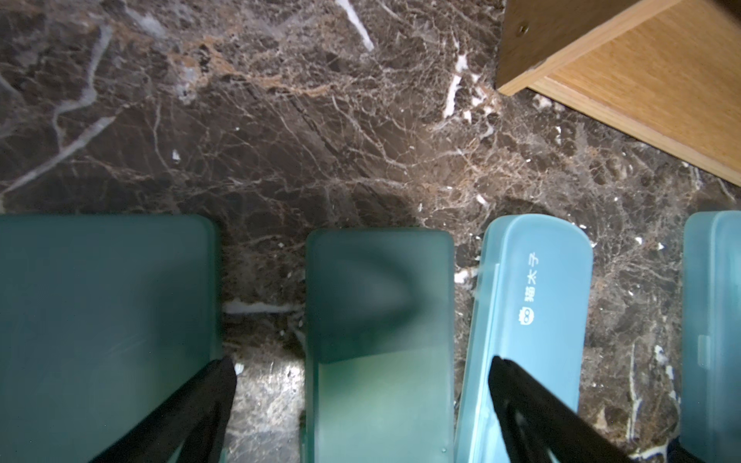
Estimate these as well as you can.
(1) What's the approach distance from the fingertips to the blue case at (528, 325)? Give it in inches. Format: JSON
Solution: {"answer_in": 1.7}
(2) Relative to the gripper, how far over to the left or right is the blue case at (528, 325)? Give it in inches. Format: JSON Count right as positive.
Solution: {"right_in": 3.6}
